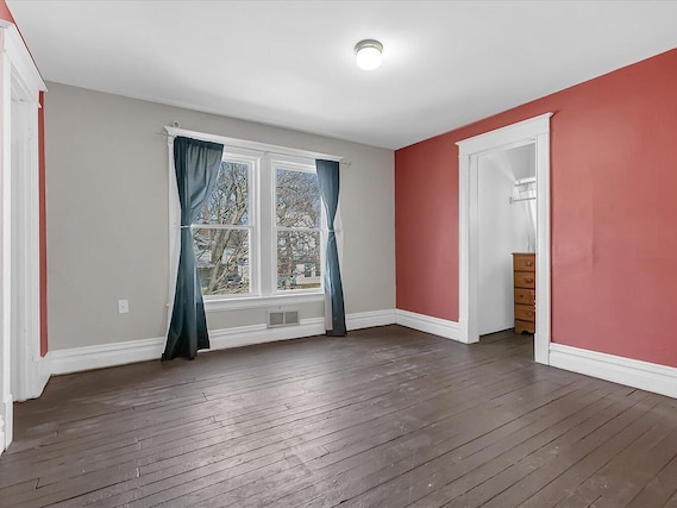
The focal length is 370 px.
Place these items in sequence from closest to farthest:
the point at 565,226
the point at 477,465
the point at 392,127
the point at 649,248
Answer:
the point at 477,465 → the point at 649,248 → the point at 565,226 → the point at 392,127

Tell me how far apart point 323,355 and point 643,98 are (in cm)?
348

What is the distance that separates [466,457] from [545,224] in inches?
92.0

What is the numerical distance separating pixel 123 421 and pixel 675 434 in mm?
3318

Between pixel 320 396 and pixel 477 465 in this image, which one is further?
pixel 320 396

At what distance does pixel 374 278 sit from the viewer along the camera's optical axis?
5.07m

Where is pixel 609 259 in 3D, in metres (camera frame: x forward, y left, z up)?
(2.92, -2.21, -0.05)

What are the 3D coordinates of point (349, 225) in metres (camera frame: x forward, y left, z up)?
(4.86, -0.15, 0.38)

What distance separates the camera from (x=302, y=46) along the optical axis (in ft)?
8.59

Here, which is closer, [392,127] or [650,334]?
[650,334]

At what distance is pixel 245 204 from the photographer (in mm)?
4235

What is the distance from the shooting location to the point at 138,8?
7.39 feet

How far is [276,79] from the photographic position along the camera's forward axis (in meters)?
3.12

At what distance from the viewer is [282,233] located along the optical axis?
176 inches

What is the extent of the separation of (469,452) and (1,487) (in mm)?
2242

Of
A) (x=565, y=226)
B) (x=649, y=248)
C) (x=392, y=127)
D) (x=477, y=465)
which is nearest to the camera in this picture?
(x=477, y=465)

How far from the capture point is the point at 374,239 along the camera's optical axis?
5.07 meters

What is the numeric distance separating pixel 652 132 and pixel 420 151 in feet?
8.35

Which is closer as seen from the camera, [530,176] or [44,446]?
[44,446]

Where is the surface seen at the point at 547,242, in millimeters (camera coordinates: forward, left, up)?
(3342, -1944, 110)

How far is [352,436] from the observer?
2139mm

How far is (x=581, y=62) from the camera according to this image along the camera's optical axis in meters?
2.75

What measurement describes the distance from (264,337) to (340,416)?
6.75 ft
